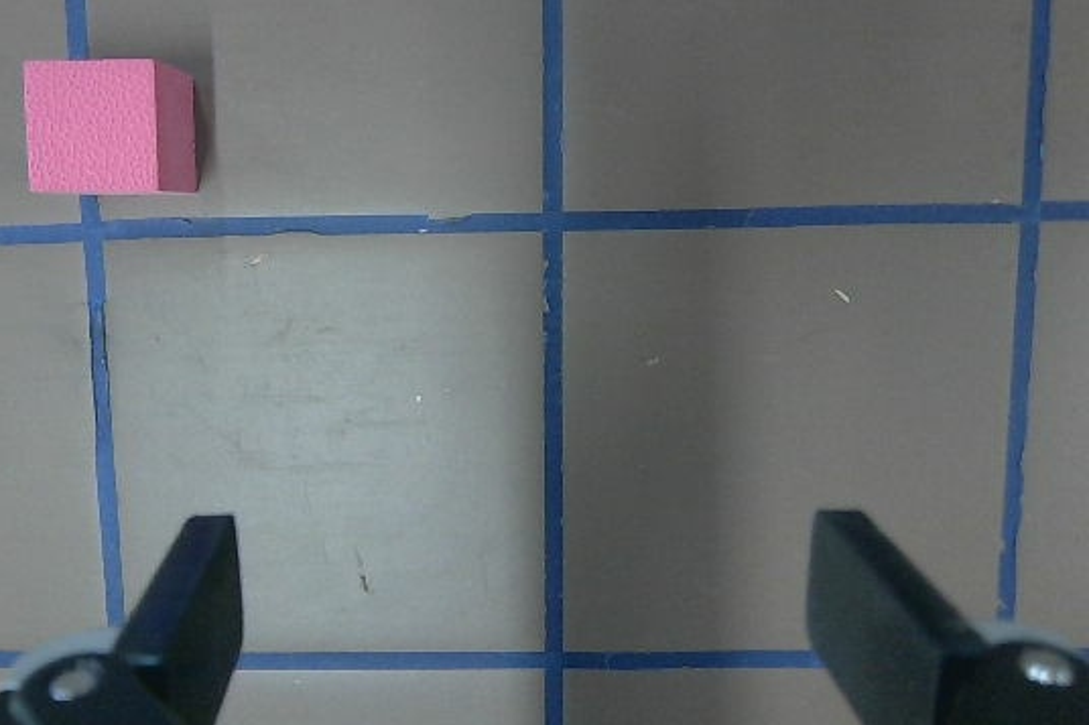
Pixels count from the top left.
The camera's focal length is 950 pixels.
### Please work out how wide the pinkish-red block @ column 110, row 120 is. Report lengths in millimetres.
77 mm

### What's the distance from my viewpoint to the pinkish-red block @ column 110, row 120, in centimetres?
43.1 cm

